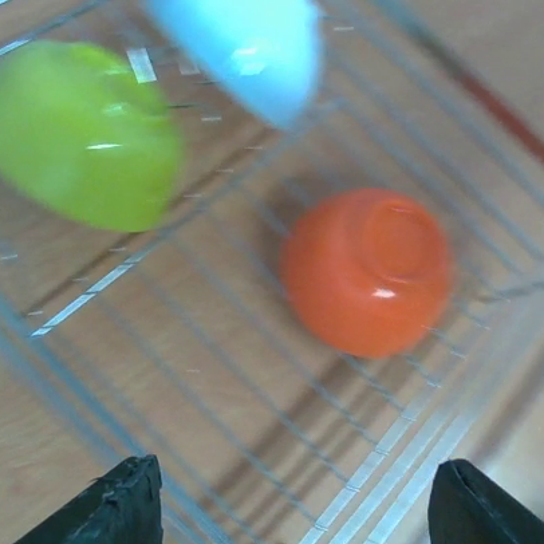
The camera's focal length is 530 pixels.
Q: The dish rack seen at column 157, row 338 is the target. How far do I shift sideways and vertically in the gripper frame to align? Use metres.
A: 0.091 metres left; 0.097 metres down.
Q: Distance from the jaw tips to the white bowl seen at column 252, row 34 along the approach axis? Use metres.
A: 0.250 metres.
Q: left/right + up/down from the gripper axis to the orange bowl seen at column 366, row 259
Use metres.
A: 0.039 metres right; 0.038 metres down.
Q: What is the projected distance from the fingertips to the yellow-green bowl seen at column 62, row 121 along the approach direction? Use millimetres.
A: 177 millimetres.
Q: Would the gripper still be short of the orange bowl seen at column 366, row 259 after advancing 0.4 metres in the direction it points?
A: No.
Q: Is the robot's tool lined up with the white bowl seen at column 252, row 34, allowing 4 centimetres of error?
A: No.
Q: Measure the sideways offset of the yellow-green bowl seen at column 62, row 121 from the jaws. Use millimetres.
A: 108 millimetres left.
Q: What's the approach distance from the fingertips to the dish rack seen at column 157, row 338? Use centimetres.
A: 22.1 centimetres.
